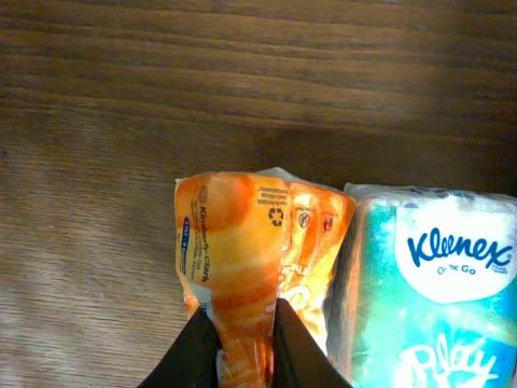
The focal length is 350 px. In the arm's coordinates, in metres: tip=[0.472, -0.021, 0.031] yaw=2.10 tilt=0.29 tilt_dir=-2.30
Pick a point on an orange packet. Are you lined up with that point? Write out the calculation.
Orange packet: at (252, 243)
Spot straight below the gripper: (244, 318)
Error right in the image ≈ 0.003 m
Error up in the image ≈ 0.025 m
Image right, in the arm's axes = (cos(yaw), sin(yaw)) = (cos(2.10), sin(2.10)) = (-0.505, 0.863)
Image up, in the arm's axes = (-sin(yaw), cos(yaw)) = (-0.863, -0.505)
Move = error right × image right + error up × image up = 0.003 × (-0.505, 0.863) + 0.025 × (-0.863, -0.505) = (-0.023, -0.010) m
Goal = tip + move = (0.472, -0.021) + (-0.023, -0.010) = (0.449, -0.031) m
Length of the move = √((-0.023)² + (-0.010)²) = 0.025 m
Lined up (within 0.02 m)? 0.025 ≥ 0.02, so no
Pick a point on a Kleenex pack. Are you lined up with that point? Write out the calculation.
Kleenex pack: at (446, 281)
Spot straight below the gripper: (244, 318)
Error right in the image ≈ 0.056 m
Error up in the image ≈ 0.009 m
Image right, in the arm's axes = (cos(yaw), sin(yaw)) = (cos(2.10), sin(2.10)) = (-0.505, 0.863)
Image up, in the arm's axes = (-sin(yaw), cos(yaw)) = (-0.863, -0.505)
Move = error right × image right + error up × image up = 0.056 × (-0.505, 0.863) + 0.009 × (-0.863, -0.505) = (-0.036, 0.044) m
Goal = tip + move = (0.472, -0.021) + (-0.036, 0.044) = (0.436, 0.023) m
Length of the move = √((-0.036)² + 0.044²) = 0.057 m
Lined up (within 0.02 m)? 0.057 ≥ 0.02, so no
